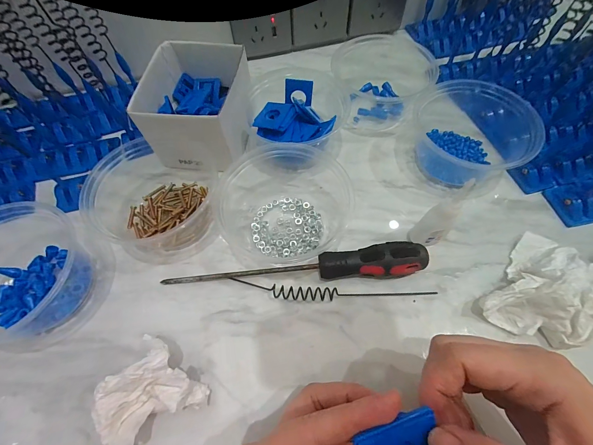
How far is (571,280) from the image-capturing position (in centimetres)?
21.4

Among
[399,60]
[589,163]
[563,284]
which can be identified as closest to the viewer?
[563,284]

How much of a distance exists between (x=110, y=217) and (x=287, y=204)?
0.615 feet

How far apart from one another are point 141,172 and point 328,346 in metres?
0.281

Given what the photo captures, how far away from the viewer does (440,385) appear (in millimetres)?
151

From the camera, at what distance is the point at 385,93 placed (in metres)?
0.362

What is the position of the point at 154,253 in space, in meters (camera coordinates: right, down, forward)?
(-0.141, 0.031, 0.278)

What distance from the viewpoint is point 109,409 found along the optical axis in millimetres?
192

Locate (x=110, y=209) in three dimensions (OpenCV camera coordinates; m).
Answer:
(-0.200, -0.013, 0.300)

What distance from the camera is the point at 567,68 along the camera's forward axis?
340mm

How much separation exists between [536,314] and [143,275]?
1.136ft

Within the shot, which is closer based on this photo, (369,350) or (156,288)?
(369,350)

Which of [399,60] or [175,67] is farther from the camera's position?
[399,60]

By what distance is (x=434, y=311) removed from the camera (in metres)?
0.245

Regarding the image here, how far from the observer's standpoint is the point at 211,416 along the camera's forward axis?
215 millimetres

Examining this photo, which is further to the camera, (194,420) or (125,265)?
(125,265)

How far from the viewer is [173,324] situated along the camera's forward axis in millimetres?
249

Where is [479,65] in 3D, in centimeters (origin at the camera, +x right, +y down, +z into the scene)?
(24.5, -21.0, 37.5)

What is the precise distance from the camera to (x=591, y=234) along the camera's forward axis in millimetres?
271

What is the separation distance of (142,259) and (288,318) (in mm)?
156

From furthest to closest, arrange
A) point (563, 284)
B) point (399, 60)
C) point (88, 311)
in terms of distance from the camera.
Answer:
point (399, 60) > point (88, 311) > point (563, 284)

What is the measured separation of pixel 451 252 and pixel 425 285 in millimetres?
46

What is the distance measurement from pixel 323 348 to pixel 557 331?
18.4 centimetres
